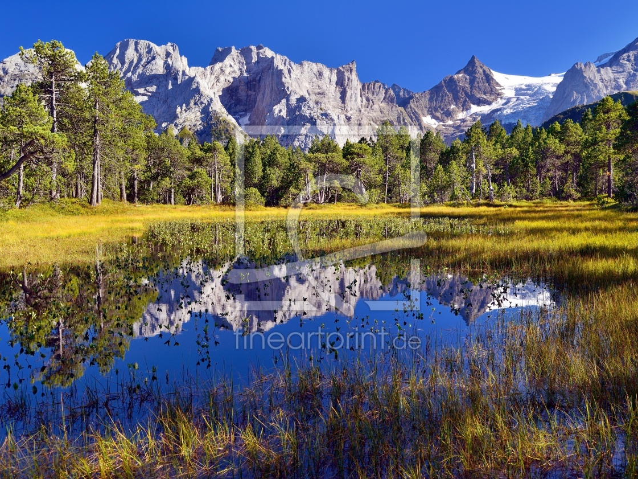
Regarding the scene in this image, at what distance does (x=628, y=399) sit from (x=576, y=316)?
3.75 metres

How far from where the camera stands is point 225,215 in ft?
151

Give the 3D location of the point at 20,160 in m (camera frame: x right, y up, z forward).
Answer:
(-20.89, 5.51, 24.80)

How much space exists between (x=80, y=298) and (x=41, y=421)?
19.7ft

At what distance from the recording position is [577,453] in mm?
3208

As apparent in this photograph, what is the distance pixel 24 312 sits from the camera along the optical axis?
8497 millimetres

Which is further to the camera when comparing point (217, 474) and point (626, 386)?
point (626, 386)

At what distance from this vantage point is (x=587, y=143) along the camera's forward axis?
48.8 meters

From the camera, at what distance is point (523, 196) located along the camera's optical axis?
61729 mm

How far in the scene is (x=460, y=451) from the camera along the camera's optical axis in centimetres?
337

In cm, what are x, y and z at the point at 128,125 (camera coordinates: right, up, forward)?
(-2374, 1427, 4379)

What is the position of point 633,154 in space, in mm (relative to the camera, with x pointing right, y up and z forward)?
(28537, 7683, 30681)

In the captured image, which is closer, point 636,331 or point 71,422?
point 71,422

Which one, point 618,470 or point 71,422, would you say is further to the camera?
point 71,422

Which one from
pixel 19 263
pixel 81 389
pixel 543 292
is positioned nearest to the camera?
pixel 81 389

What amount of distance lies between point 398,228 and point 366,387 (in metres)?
23.5

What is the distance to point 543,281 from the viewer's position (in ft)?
35.7

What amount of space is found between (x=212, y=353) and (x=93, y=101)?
1576 inches

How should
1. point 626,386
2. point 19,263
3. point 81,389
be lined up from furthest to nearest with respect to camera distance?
point 19,263
point 81,389
point 626,386

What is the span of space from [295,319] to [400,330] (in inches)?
100

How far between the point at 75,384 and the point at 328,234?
1997cm

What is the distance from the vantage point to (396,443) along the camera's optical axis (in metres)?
3.60

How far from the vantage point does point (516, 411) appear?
12.9ft
